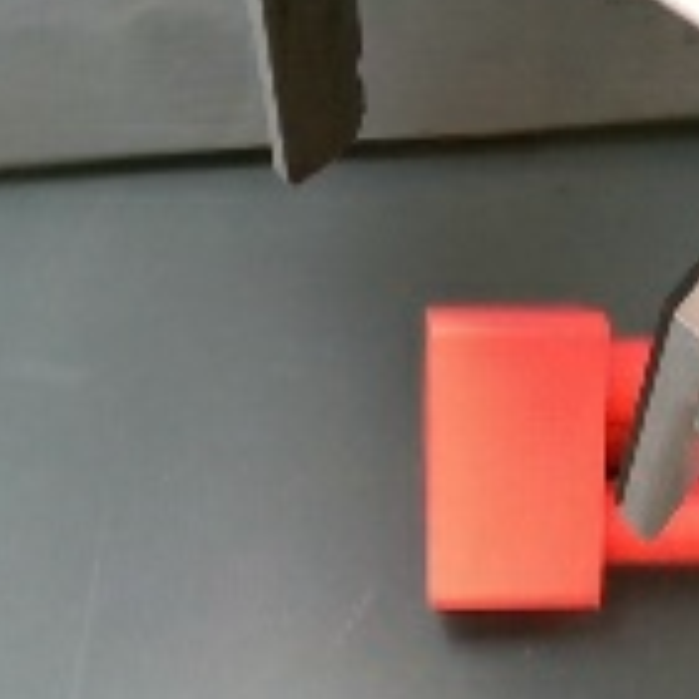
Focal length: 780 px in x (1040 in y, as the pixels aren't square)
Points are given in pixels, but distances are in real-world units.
Question: Between pixel <597, 557> and pixel <537, 661>, what's the distance?
Answer: around 3.0 cm

Question: Please report the distance between the lens and pixel <195, 468>.
Answer: around 23.4 cm

Question: Is pixel <280, 185> nearer the camera than pixel <597, 557>, or is it the reverse?
Answer: pixel <597, 557>

Question: What's the depth of pixel <537, 661> in this frame?
Answer: around 18.9 cm

Question: What's the depth to pixel <498, 671>?
Answer: around 19.0 cm

Question: Which is nearer to the camera, would you say: pixel <32, 304> or pixel <52, 627>?
Answer: pixel <52, 627>

